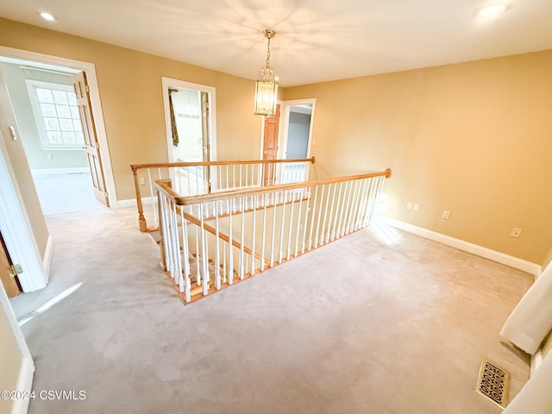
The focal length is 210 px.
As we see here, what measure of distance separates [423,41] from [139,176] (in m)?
4.35

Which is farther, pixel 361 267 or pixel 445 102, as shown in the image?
pixel 445 102

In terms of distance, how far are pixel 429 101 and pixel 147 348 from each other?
429 cm

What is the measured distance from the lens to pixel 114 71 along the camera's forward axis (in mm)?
3148

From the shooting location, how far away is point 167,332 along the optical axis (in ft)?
4.87

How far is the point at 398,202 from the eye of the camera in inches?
141

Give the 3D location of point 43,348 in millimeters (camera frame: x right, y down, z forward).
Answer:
(-1456, 883, 1330)

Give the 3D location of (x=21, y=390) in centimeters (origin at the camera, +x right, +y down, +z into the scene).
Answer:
(-125, 90, 104)

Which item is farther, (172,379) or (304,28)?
(304,28)

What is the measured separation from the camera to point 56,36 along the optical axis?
2.71 m

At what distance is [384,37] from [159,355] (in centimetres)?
348

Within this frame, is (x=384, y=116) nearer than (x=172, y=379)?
No

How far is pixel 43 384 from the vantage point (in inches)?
45.1

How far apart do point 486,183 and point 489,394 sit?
8.33 feet

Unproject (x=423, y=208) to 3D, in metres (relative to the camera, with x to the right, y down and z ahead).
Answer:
(2.30, 0.02, 3.32)

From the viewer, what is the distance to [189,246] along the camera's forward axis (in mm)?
3123

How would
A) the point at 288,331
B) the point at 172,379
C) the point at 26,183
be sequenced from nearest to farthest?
the point at 172,379 < the point at 288,331 < the point at 26,183

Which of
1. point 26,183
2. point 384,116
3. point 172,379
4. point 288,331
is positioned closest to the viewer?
point 172,379

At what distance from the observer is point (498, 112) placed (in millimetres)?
2576

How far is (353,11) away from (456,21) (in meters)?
0.94

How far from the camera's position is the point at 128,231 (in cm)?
283

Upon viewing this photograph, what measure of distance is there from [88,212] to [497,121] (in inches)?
229

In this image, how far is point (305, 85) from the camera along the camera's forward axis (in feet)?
15.5
